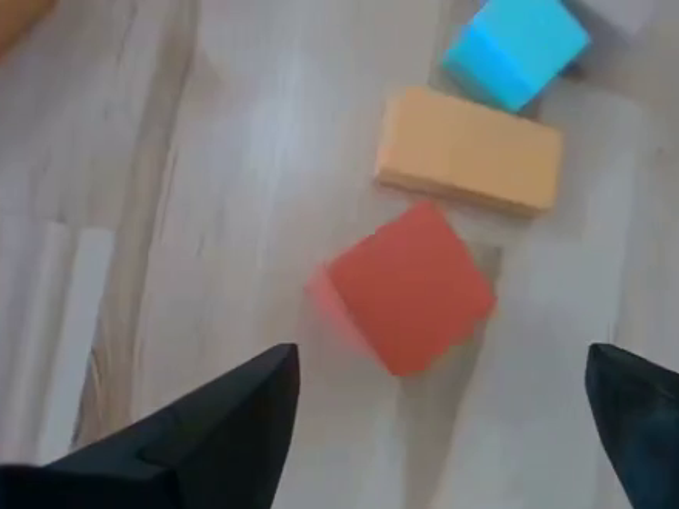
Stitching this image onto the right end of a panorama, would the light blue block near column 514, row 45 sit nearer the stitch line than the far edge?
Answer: no
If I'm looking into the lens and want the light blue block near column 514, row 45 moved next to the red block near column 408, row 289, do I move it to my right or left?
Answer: right
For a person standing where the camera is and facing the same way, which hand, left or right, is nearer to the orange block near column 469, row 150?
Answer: right
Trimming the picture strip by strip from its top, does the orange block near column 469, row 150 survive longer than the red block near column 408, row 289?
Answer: no
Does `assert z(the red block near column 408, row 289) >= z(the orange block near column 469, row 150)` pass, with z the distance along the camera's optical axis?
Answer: no
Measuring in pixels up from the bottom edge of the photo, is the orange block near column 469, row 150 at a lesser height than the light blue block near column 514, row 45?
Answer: yes
